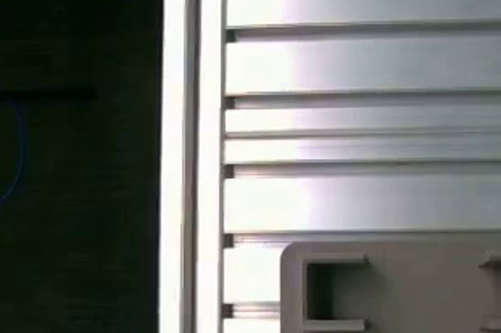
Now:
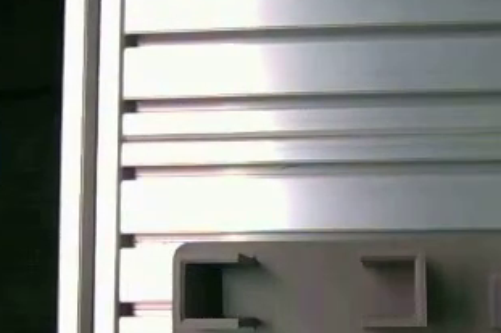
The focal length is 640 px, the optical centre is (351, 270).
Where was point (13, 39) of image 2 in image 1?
[43, 39]
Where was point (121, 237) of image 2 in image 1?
[224, 236]
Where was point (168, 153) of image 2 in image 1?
[272, 151]
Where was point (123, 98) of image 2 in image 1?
[225, 94]
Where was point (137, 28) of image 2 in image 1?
[239, 22]
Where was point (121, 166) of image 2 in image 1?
[224, 164]
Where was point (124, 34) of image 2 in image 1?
[226, 28]
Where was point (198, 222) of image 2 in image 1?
[305, 222]
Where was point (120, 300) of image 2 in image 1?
[223, 301]
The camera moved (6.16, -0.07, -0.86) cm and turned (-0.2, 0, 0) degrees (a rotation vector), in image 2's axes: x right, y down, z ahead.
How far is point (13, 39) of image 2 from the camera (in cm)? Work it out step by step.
Same point in image 1: (43, 39)
Lens distortion: small
Without the rotation = (43, 39) rotated by (0.2, 0, 0) degrees = (43, 36)
Parallax in x = 43 − 13 = 30 px
Pixels from centre = 43 − 351 = -308 px
Depth = (focal length × move right − pixels from centre × move ahead) / parallax = (640 × 6.16 − (-308) × (-0.86)) / 30 = (3942.4 − 264.88) / 30 = 3677.52 / 30 = 122.6 cm
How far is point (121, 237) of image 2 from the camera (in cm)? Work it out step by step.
Same point in image 1: (224, 236)
Lens distortion: small
Without the rotation = (224, 236) rotated by (0.2, 0, 0) degrees = (224, 234)
Parallax in x = 224 − 121 = 103 px
Pixels from centre = 224 − 351 = -127 px
Depth = (focal length × move right − pixels from centre × move ahead) / parallax = (640 × 6.16 − (-127) × (-0.86)) / 103 = (3942.4 − 109.22) / 103 = 3833.18 / 103 = 37.2 cm
